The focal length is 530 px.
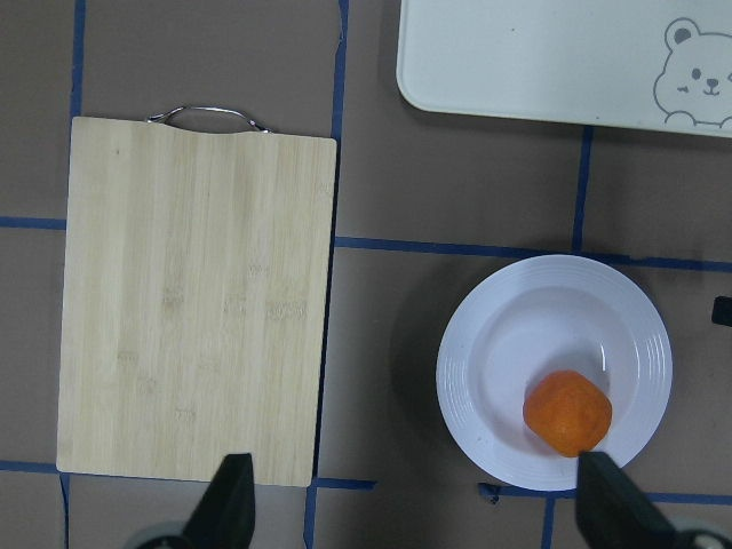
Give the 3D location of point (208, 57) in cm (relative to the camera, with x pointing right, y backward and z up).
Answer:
(-14.7, -48.8, 20.2)

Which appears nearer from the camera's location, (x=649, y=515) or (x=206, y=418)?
(x=649, y=515)

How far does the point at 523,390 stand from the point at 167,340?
344mm

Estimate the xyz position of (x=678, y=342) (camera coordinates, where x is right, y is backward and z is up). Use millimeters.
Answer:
(312, -534, -66)

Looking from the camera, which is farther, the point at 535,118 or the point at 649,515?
the point at 535,118

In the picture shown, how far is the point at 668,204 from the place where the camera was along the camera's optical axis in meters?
0.521

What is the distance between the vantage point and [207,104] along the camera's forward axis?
490mm

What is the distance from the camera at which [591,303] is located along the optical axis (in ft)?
1.648

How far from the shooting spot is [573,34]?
499 millimetres

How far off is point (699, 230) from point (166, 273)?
0.516m

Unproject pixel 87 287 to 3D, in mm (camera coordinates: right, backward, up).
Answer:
(-257, -484, -10)

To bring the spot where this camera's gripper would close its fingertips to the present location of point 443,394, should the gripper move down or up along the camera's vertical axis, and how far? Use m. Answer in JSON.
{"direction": "down", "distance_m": 0.051}

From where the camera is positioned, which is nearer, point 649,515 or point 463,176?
point 649,515

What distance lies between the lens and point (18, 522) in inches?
20.15

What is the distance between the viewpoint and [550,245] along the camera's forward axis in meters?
0.519

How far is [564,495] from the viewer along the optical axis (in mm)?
539

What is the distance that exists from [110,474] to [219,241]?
242mm

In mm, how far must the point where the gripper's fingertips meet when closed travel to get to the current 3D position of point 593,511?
51

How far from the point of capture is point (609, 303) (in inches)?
19.59

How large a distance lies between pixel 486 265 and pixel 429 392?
0.137 meters

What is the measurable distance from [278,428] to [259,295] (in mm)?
128

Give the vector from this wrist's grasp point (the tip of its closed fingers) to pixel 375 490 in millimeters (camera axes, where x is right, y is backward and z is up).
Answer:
(-6, -367, -155)

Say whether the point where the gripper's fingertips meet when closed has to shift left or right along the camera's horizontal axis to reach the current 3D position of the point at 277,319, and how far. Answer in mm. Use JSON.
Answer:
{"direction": "left", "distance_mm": 98}

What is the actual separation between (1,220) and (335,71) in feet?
1.113

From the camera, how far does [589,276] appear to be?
0.491 metres
